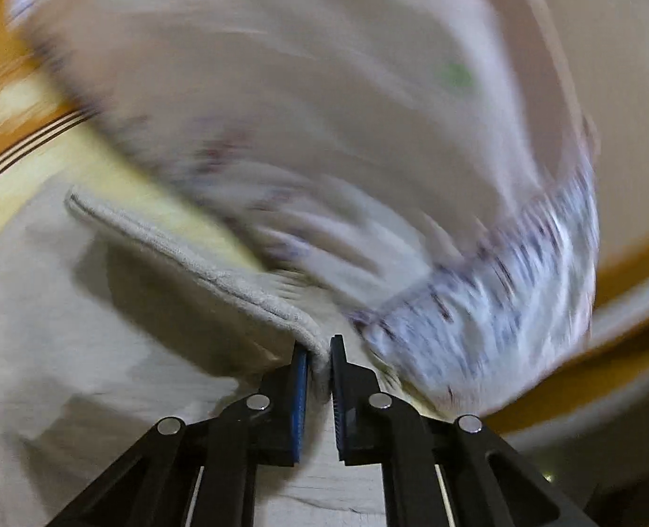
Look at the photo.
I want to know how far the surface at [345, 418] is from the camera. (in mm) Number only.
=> 71
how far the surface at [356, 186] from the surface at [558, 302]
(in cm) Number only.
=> 32.1
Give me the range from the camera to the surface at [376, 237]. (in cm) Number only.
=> 22.3
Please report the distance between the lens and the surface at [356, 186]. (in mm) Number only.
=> 199
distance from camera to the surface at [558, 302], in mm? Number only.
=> 291
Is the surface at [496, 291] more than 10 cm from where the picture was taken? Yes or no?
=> yes
